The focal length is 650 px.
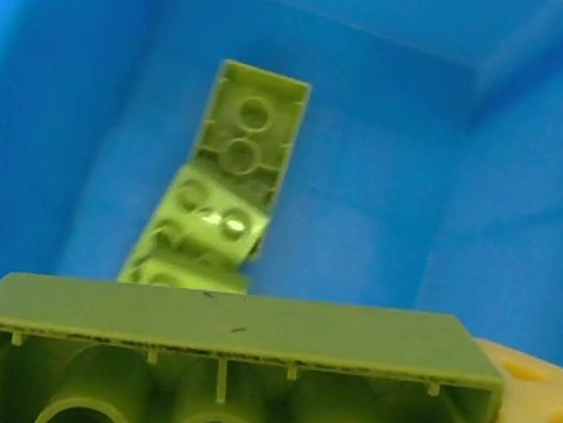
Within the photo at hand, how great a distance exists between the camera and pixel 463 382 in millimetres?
80

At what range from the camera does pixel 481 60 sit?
247mm

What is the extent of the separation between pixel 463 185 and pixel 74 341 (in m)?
0.182

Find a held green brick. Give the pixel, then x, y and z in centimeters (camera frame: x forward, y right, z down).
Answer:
(226, 405), at (8.1, -0.7, 2.3)

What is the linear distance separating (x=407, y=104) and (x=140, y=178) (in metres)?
0.106

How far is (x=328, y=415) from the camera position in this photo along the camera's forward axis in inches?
3.25

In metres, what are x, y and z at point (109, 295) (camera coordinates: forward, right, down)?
(0.089, -0.024, 0.012)

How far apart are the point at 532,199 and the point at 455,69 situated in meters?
0.092

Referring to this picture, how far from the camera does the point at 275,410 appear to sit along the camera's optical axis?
88mm

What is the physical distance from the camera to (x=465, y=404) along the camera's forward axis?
3.30 inches

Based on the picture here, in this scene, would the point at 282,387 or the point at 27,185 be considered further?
the point at 27,185

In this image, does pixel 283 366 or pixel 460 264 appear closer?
pixel 283 366

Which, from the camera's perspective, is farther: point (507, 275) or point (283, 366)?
point (507, 275)

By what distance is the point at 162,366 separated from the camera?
8.6 centimetres

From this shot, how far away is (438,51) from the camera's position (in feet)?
0.826

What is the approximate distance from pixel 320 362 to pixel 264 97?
0.513 feet

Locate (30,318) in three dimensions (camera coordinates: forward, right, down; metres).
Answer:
(0.078, -0.031, 0.013)

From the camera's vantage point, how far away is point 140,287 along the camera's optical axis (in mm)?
93
